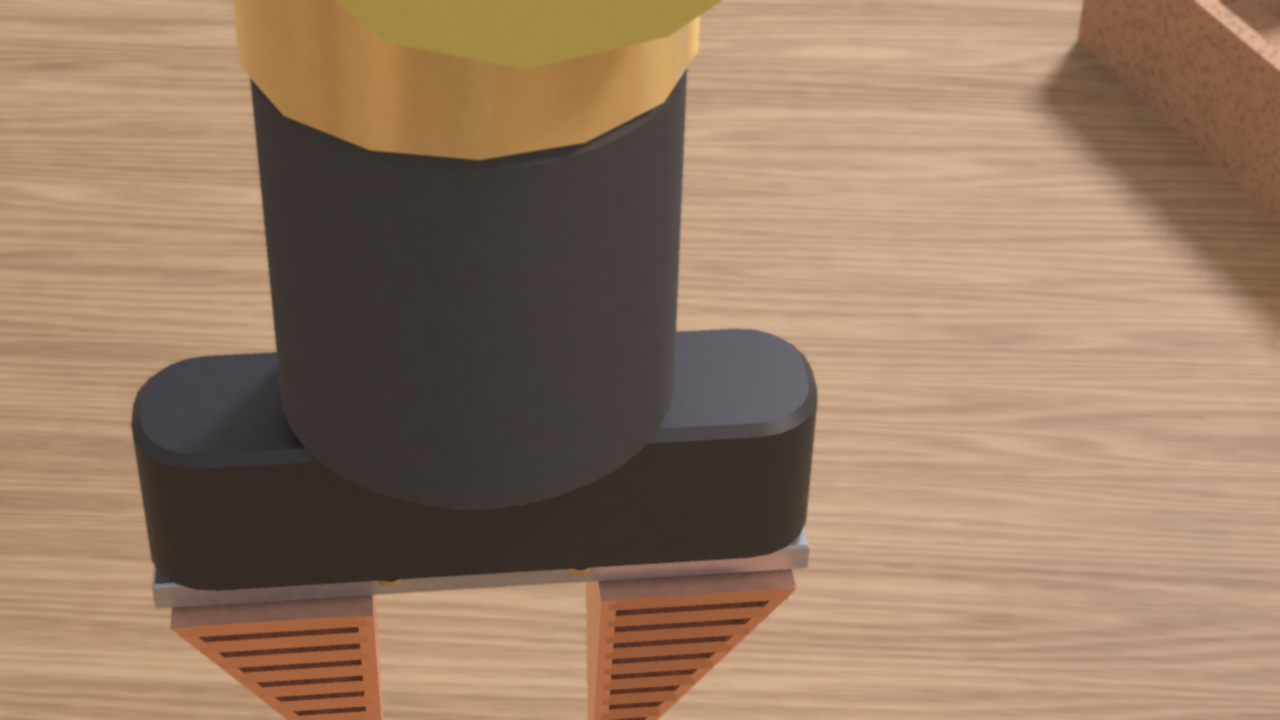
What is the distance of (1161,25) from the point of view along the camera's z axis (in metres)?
1.164

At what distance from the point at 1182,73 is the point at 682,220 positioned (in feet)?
0.877

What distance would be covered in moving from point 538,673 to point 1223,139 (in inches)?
18.50

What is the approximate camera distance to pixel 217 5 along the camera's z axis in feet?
4.155

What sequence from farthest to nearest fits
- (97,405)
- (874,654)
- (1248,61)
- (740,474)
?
(1248,61) → (97,405) → (874,654) → (740,474)

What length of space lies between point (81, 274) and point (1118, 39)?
54.4cm

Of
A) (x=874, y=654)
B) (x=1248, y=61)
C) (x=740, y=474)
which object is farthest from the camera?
(x=1248, y=61)

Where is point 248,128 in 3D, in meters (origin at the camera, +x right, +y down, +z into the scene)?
(-0.201, -0.119, 1.180)

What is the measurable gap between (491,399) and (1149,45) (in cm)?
88.6

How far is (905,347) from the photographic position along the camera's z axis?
105.1 cm

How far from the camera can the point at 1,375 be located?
3.404ft

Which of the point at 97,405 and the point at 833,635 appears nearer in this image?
the point at 833,635

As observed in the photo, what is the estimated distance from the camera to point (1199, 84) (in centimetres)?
114.9

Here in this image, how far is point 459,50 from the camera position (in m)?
0.297

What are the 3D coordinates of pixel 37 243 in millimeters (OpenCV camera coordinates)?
(-291, -56, 1109)

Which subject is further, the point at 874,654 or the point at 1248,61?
the point at 1248,61

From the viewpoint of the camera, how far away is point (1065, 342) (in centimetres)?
105.4

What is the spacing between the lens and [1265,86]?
109.9 cm

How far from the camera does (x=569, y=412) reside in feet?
1.194

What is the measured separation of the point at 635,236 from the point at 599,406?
0.031 metres

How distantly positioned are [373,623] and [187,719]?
50.3cm

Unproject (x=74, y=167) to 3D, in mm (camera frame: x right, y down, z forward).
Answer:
(-285, -97, 1155)
